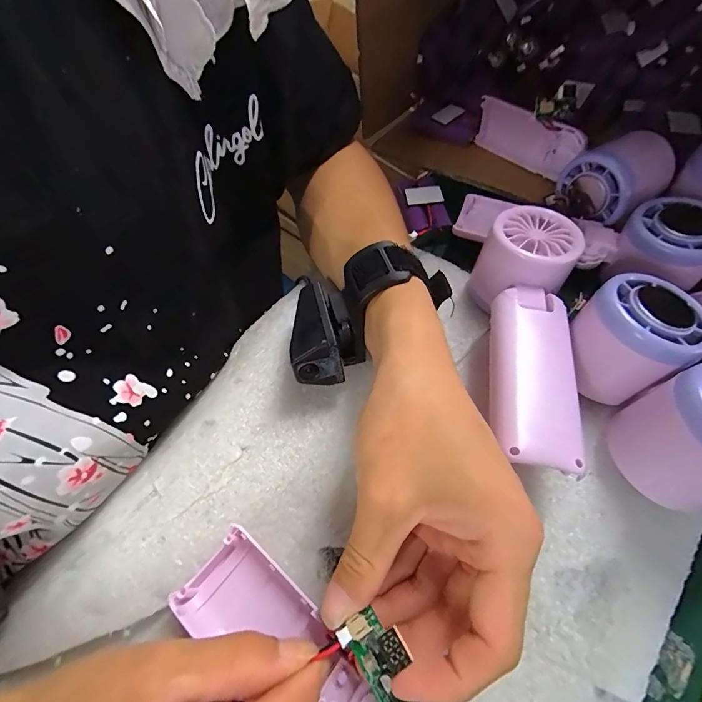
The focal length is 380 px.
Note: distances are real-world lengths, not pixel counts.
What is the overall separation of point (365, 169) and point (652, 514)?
0.279 m

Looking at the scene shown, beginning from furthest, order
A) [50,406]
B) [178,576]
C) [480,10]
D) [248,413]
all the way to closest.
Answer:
1. [480,10]
2. [248,413]
3. [178,576]
4. [50,406]

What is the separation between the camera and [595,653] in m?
0.169

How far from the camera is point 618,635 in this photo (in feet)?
0.564

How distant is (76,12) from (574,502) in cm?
30.3

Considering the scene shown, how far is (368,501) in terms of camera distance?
0.144 m

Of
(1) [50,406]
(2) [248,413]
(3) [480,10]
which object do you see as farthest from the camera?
(3) [480,10]

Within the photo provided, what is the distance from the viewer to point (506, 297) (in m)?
0.218

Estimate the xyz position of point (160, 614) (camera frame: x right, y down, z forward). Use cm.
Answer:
(-9.3, 12.8, 18.3)

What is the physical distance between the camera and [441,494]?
13.8 centimetres

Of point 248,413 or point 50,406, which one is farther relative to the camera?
point 248,413

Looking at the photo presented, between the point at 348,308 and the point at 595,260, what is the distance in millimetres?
181

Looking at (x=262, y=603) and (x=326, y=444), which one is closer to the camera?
(x=262, y=603)

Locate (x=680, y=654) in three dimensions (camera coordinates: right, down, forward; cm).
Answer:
(15.2, 14.0, 17.4)

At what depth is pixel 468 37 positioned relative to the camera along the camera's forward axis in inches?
14.93

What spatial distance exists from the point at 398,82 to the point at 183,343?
0.360 metres

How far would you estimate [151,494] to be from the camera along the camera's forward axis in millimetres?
206

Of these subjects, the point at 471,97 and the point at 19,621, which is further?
the point at 471,97

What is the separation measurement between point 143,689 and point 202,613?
0.153 feet

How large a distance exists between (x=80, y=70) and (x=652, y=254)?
306mm

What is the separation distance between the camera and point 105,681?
13.0 cm

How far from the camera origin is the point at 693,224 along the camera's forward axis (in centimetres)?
23.8

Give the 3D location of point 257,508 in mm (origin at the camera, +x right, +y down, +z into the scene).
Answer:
(-51, 86, 207)
